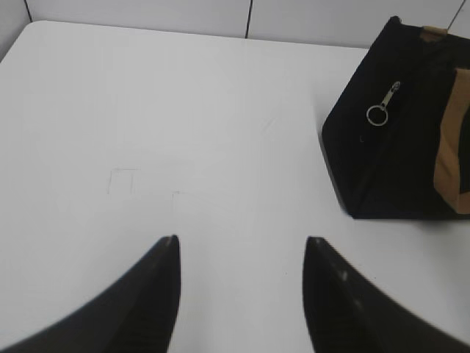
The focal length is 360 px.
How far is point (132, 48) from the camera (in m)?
0.642
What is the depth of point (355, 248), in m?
0.401
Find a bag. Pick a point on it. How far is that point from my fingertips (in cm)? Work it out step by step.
Where the fingertips would meet: pixel (241, 259), depth ≈ 12.0 cm
Bag: pixel (395, 132), depth ≈ 37.1 cm
Ahead = object depth - fingertip depth = 37.1 - 12.0 = 25.1 cm
Right of the fingertips ≈ 16.2 cm
Down from the fingertips ≈ -6.4 cm
Distance = sqrt(ahead^2 + right^2 + down^2) = sqrt(25.1^2 + 16.2^2 + (-6.4)^2) = 30.6 cm
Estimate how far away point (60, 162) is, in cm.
44.4
